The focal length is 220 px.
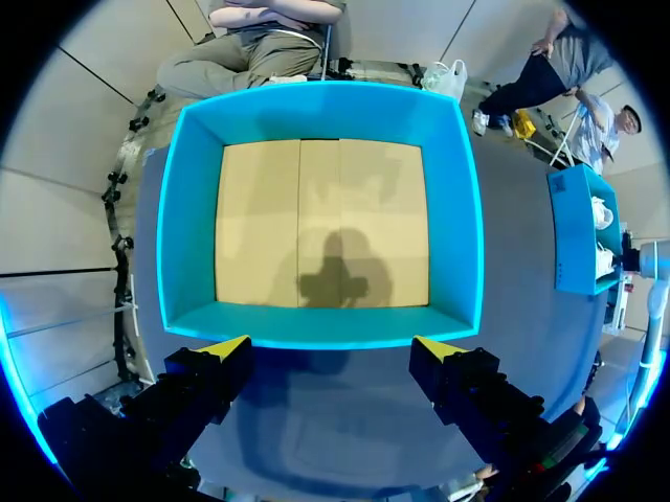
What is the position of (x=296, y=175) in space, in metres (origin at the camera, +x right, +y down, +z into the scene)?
(-0.059, -0.130, 0.338)

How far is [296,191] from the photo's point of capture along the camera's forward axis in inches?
13.31

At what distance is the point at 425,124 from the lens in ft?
0.890

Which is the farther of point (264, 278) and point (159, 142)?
point (159, 142)

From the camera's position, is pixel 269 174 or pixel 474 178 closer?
pixel 474 178

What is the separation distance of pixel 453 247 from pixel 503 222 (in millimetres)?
208

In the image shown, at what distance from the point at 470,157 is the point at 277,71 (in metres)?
0.685

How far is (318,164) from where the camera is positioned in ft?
1.109

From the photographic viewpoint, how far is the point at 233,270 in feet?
1.106

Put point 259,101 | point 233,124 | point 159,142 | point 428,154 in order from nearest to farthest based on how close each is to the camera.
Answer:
point 259,101 → point 233,124 → point 428,154 → point 159,142

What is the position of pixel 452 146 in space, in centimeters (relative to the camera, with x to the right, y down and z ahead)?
(15.7, -14.3, 23.4)

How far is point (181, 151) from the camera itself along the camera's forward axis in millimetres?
220

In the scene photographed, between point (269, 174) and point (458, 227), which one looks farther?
point (269, 174)

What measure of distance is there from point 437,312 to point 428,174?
22.0 cm

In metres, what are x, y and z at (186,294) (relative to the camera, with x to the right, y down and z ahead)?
(-0.200, 0.053, 0.252)

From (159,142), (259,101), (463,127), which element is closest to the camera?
(463,127)

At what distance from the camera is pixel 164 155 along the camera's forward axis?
34.4cm

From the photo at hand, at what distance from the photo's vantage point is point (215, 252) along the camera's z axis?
1.106 ft

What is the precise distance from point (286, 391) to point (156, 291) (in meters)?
0.326

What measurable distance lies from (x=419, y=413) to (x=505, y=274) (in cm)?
33.2

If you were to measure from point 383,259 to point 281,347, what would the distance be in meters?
0.207

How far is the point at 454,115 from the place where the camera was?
0.208 metres

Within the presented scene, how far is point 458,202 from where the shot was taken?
0.245m
